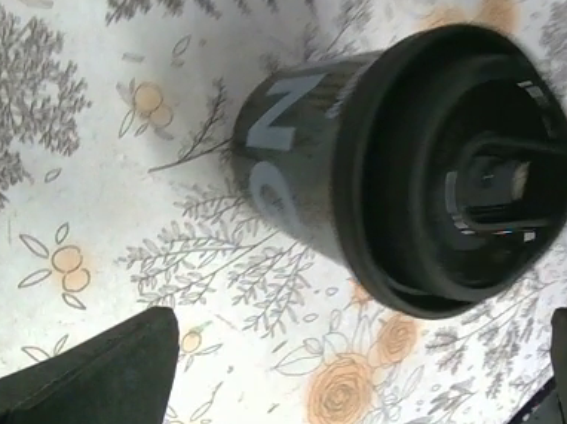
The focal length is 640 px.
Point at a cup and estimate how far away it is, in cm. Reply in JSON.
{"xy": [405, 150], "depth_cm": 16.5}
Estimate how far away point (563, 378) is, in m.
0.14
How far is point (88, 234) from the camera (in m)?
0.22
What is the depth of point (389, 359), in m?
0.33
